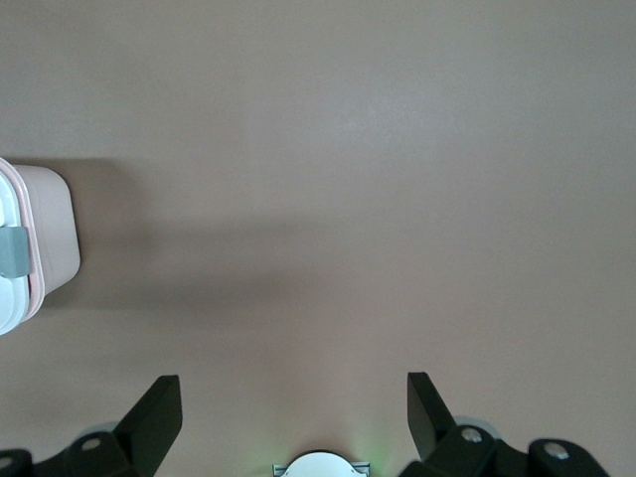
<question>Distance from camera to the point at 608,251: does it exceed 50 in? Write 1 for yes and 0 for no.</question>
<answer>0</answer>
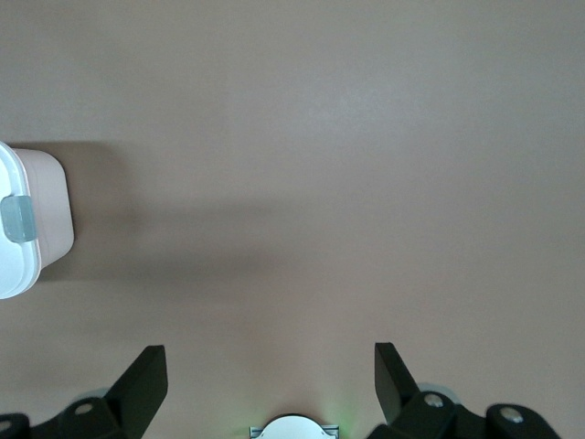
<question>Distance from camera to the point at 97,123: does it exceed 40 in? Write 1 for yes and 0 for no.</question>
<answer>0</answer>
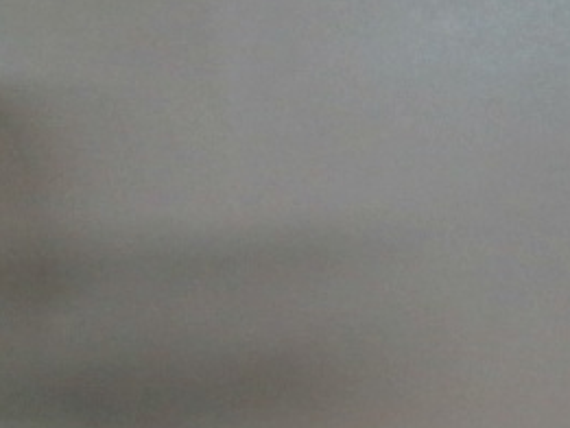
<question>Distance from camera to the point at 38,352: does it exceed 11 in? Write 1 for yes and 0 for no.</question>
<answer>1</answer>
